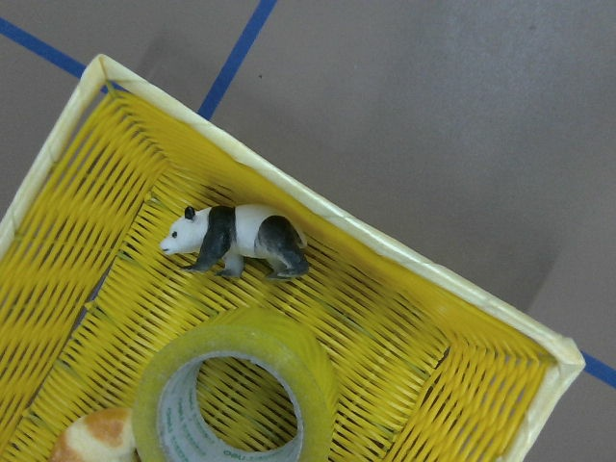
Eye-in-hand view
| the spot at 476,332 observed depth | 24.1 centimeters |
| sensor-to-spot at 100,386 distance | 29.6 centimeters |
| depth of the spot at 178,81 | 29.6 centimeters |
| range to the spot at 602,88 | 26.9 centimeters |
